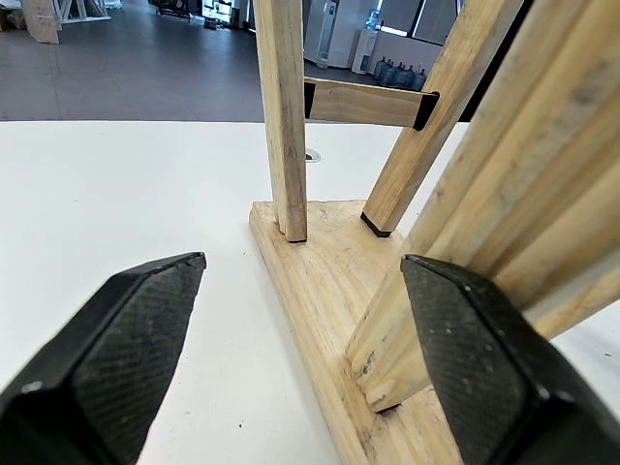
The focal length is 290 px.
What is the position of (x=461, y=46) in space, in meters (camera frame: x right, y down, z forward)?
(0.098, -0.130, 0.190)

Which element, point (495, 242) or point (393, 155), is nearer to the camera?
point (495, 242)

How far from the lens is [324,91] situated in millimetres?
184

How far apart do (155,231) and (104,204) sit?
61 millimetres

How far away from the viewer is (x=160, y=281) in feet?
0.238

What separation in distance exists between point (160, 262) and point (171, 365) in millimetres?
28

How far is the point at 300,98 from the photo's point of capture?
17.7 cm

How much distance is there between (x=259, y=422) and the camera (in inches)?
6.33

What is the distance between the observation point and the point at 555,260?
6.6 cm

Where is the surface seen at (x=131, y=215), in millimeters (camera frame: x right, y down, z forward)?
(-162, -29, 267)

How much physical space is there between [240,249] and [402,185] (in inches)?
6.03

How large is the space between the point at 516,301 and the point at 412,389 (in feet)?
0.218

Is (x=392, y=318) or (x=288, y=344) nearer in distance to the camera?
(x=392, y=318)

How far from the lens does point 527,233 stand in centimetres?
6.9

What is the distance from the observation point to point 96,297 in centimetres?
6.3

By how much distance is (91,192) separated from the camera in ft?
0.920

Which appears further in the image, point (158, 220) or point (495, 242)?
point (158, 220)

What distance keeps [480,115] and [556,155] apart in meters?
0.021

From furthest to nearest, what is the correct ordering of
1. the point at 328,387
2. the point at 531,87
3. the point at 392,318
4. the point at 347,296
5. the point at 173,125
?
the point at 173,125 > the point at 347,296 > the point at 328,387 > the point at 392,318 > the point at 531,87

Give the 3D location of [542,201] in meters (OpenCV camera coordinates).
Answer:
(0.051, -0.010, 0.065)

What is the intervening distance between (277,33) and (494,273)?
0.526ft

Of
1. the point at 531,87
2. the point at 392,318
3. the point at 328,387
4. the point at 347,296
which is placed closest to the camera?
the point at 531,87

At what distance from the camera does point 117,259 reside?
0.225 meters
